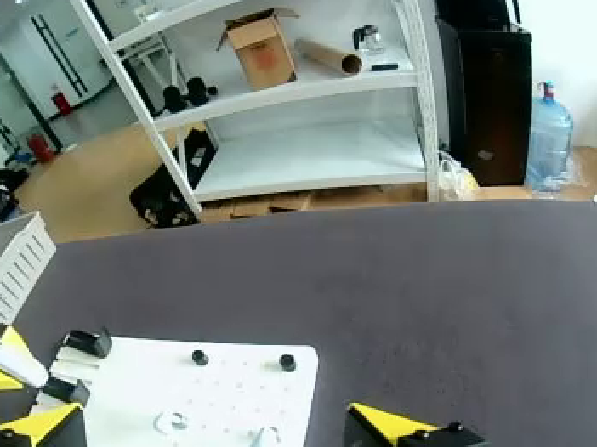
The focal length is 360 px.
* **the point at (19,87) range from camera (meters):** 3.138
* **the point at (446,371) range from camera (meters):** 0.247
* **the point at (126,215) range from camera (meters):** 2.071
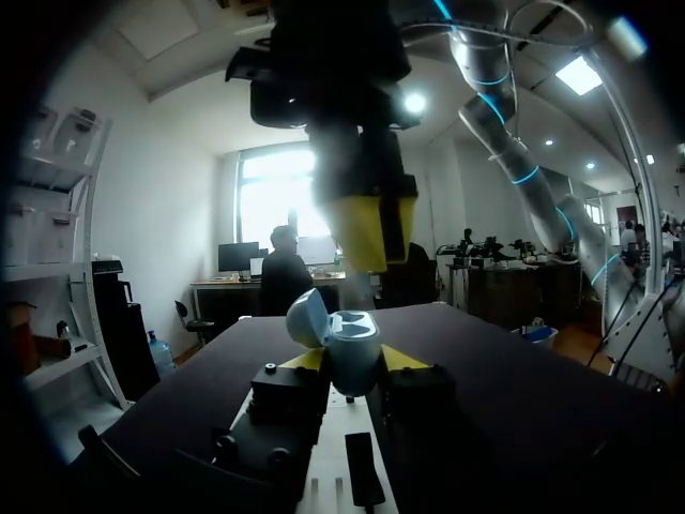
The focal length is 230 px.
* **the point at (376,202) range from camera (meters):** 0.093
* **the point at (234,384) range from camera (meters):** 0.276
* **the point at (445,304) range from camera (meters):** 0.699
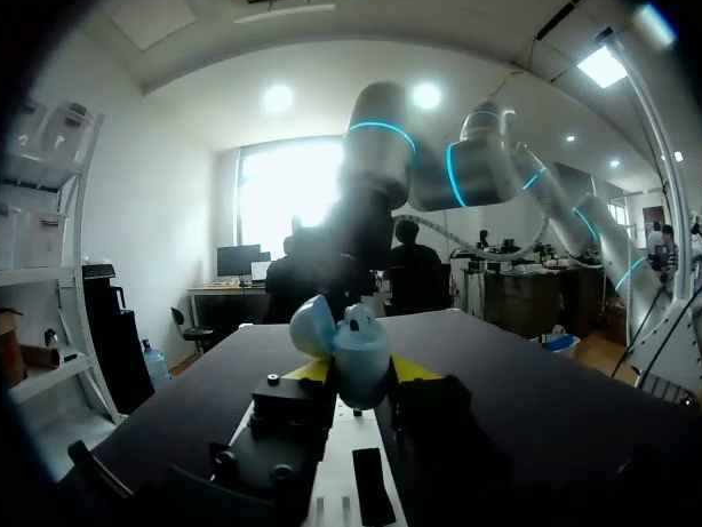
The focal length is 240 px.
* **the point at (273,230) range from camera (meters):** 2.811
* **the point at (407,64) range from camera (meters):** 1.533
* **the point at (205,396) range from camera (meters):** 0.271
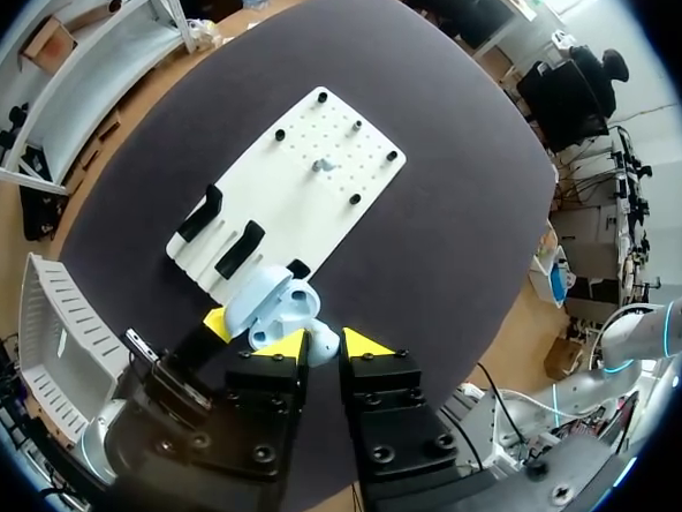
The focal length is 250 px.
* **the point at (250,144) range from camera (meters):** 0.266
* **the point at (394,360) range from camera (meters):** 0.083
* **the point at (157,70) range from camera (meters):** 0.782
